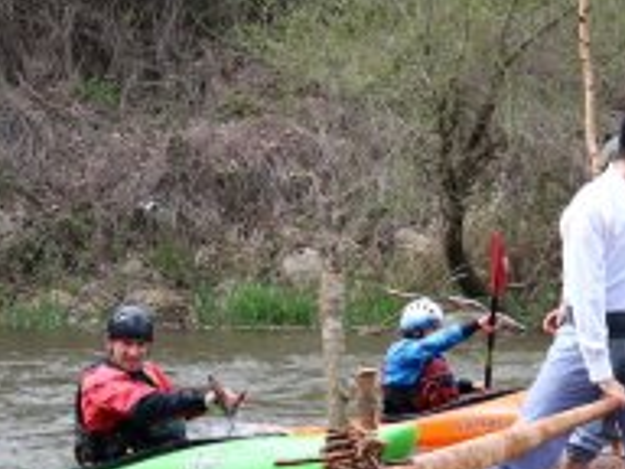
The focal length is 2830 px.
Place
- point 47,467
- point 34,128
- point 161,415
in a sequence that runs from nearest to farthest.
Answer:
point 161,415 → point 47,467 → point 34,128

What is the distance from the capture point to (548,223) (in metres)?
29.5

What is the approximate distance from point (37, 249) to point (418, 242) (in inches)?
164

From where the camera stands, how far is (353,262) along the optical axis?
30.2 metres

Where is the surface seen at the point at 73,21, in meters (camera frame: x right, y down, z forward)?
(-2.76, -2.47, 33.41)

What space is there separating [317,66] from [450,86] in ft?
4.73

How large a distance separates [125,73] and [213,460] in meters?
20.6

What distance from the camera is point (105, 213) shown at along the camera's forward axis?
31051 millimetres

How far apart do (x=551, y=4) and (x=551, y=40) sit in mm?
743

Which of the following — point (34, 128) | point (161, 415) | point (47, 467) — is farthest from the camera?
point (34, 128)

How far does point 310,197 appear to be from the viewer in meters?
31.0

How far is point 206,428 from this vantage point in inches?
683

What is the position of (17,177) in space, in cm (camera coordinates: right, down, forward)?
(-319, -62, 3129)

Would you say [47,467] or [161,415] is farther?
[47,467]

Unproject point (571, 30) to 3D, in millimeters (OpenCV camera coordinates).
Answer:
(2549, -2011, 27937)

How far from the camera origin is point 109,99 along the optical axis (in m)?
32.9

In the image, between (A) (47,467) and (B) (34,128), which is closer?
(A) (47,467)

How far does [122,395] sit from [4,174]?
18.6 meters

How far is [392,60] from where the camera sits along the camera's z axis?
2779 centimetres

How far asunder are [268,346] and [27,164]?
6110 mm

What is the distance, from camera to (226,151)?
31645mm

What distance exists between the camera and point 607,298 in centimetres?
1055
